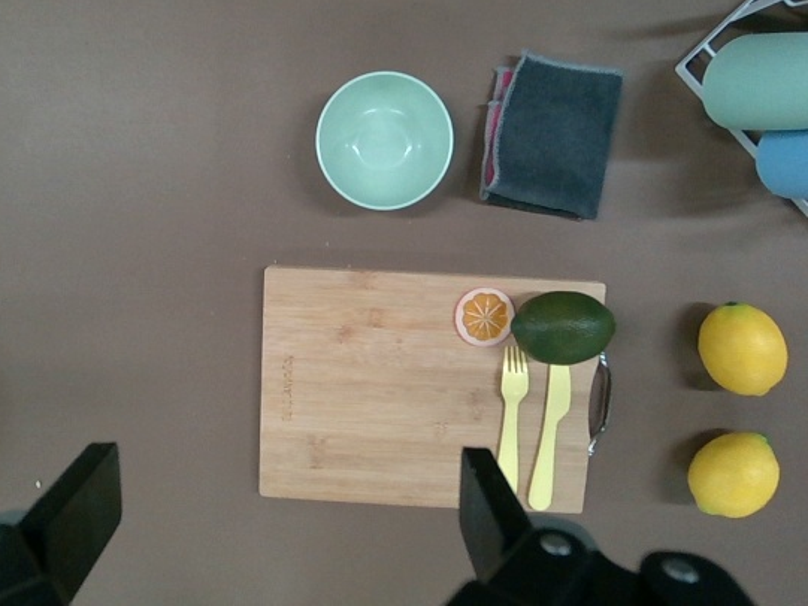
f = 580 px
Input: Checking: how far is the green bowl @ (384, 127) from my camera right now? Round it.
Output: 55cm.
Input: Checking: how far is the orange slice @ (484, 311) from my camera right now? Round it.
Output: 56cm.
Input: Which way should you move, and how far in each direction, so you point directly at the green bowl @ (384, 127)? Round it.
Output: Right 6cm and up 13cm.
Input: left or right for the orange slice @ (484, 311)
Output: Right.
